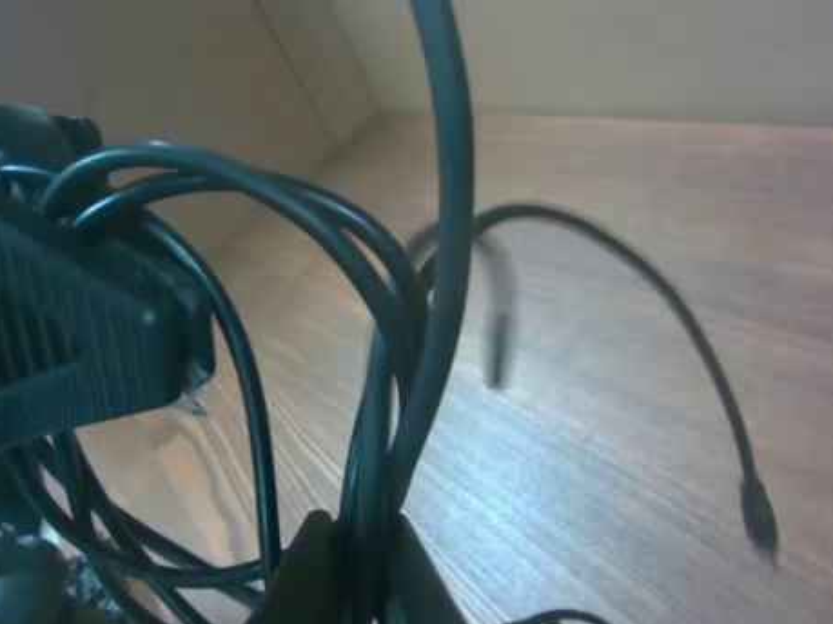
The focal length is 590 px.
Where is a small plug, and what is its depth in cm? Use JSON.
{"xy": [759, 519], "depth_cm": 34.4}
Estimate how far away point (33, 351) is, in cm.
8.9
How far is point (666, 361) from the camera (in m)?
0.445
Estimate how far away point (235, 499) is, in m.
0.566
